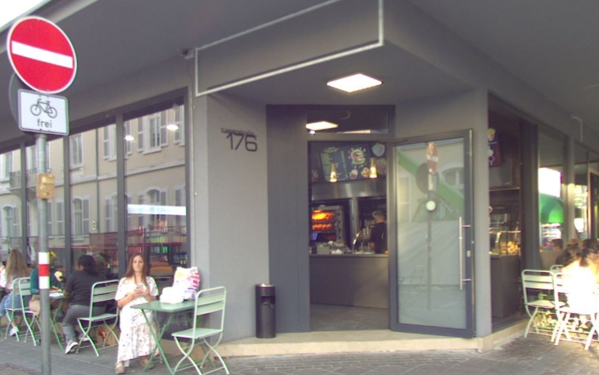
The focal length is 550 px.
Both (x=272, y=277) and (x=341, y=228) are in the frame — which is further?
(x=341, y=228)

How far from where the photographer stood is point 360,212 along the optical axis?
1232cm

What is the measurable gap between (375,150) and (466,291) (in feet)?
16.3

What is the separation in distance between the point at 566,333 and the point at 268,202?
13.2ft

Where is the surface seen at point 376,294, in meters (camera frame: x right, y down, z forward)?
(1.29, 1.75, 9.26)

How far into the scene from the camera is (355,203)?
473 inches

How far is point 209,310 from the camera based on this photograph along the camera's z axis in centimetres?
529

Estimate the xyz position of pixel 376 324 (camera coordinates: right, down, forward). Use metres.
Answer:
(1.01, 1.74, 7.13)

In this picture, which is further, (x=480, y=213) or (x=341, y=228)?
(x=341, y=228)

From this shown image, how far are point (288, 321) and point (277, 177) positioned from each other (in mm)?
1717

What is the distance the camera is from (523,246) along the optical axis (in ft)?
31.7

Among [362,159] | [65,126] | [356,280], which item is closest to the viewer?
[65,126]

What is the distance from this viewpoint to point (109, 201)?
486 inches

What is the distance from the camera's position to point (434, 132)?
666 cm

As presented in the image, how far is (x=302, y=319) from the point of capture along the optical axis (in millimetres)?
6750

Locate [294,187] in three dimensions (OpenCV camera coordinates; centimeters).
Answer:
(-6, 1, 688)

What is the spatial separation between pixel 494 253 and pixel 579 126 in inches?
203

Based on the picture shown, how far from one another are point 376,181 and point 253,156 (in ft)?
16.3

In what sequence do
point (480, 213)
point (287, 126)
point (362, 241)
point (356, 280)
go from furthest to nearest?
1. point (362, 241)
2. point (356, 280)
3. point (287, 126)
4. point (480, 213)

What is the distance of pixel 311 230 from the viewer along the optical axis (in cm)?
693

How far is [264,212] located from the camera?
6733mm

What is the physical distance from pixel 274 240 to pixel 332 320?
64.7 inches

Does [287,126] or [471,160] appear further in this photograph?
[287,126]
